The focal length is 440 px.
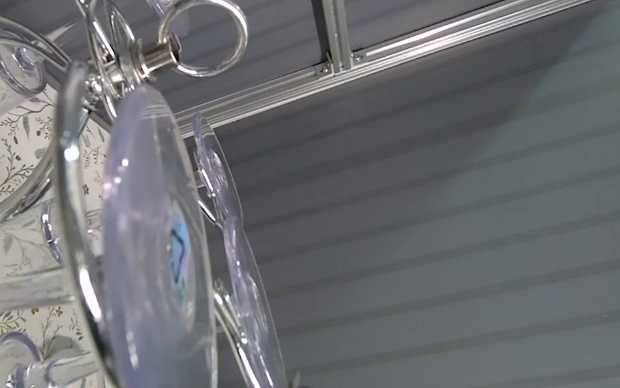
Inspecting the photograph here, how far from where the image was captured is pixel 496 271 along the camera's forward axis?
2.314 ft

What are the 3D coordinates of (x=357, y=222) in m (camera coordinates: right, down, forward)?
(0.069, 0.042, 0.754)

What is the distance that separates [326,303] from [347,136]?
10.63 inches

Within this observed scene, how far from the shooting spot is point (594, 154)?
0.735 metres

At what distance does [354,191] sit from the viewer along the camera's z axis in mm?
770

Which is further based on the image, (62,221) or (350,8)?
(350,8)

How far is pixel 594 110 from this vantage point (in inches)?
29.71

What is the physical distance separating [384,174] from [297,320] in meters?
0.264

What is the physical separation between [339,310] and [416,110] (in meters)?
0.340

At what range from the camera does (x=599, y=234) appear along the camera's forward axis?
702mm

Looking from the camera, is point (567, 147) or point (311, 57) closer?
point (567, 147)

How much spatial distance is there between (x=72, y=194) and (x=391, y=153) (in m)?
0.745

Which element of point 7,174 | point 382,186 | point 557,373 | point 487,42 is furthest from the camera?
point 487,42

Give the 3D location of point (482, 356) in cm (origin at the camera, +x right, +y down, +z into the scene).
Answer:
(22.2, 20.3, 67.6)

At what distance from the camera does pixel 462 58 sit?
81.5 cm

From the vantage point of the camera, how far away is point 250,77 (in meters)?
0.806

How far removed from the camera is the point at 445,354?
68.2cm

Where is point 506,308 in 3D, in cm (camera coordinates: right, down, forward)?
(25.8, 14.5, 69.0)

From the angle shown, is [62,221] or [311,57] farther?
[311,57]

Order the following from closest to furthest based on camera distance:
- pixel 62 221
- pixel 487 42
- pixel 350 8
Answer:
1. pixel 62 221
2. pixel 350 8
3. pixel 487 42

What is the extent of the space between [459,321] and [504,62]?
402 millimetres

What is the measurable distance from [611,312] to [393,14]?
0.491 metres

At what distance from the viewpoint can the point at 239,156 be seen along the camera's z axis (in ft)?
2.710
